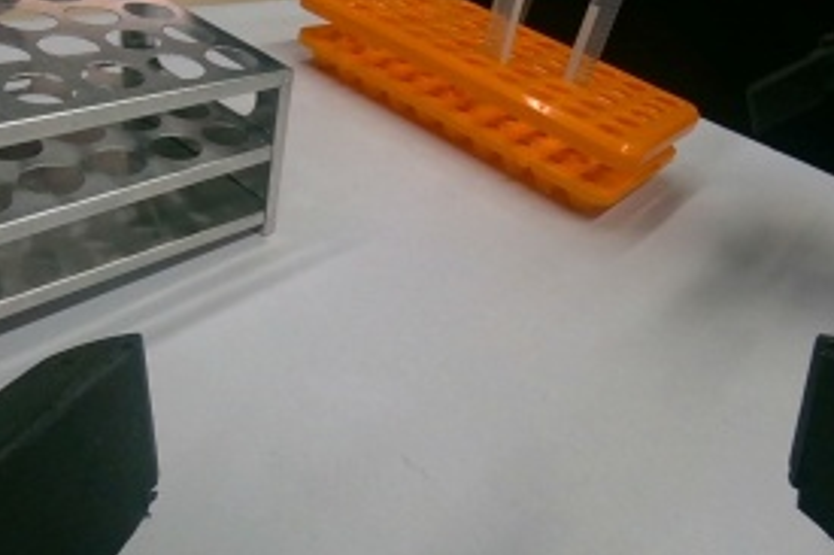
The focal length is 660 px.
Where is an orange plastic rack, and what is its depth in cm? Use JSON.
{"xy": [580, 137], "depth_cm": 34.3}
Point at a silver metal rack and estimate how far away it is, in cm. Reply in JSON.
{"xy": [31, 125], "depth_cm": 17.7}
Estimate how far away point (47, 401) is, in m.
0.07
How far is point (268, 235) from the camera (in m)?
0.28
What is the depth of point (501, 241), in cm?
33.0
